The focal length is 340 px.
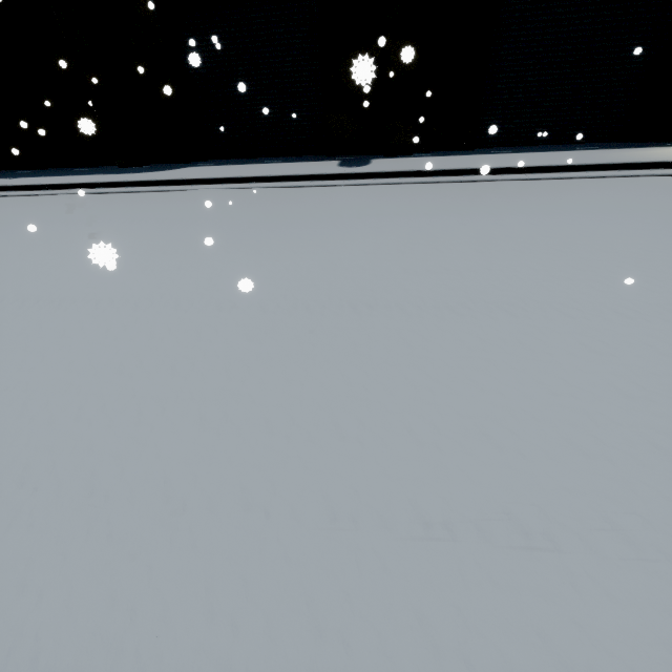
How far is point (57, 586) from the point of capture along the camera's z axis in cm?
214

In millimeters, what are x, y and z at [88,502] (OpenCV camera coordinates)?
(-1896, 1276, 2576)

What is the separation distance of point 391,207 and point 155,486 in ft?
23.7

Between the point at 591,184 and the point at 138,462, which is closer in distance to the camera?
the point at 138,462

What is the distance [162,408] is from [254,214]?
5.96 meters

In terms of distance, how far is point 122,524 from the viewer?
242 cm

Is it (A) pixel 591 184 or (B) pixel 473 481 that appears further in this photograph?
(A) pixel 591 184

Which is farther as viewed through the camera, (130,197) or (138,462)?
(130,197)

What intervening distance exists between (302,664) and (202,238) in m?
6.89

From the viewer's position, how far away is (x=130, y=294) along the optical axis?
5.18 metres

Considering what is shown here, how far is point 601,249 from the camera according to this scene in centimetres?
548

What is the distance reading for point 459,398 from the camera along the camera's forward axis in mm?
3166

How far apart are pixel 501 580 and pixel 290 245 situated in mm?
5722

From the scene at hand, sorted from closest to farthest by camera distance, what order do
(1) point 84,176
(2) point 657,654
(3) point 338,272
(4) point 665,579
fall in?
(2) point 657,654
(4) point 665,579
(3) point 338,272
(1) point 84,176

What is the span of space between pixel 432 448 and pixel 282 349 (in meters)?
1.97

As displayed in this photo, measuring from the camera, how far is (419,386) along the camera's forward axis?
3.30m

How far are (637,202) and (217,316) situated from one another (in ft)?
29.0

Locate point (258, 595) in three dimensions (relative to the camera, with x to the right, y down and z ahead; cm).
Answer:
(-47, 157, 203)

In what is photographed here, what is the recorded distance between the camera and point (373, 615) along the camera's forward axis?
75.8 inches

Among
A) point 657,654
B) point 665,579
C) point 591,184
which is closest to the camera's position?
point 657,654

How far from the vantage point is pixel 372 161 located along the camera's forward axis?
1093 cm

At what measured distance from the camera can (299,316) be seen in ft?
14.5

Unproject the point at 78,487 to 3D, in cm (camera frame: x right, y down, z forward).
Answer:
(-205, 121, 267)
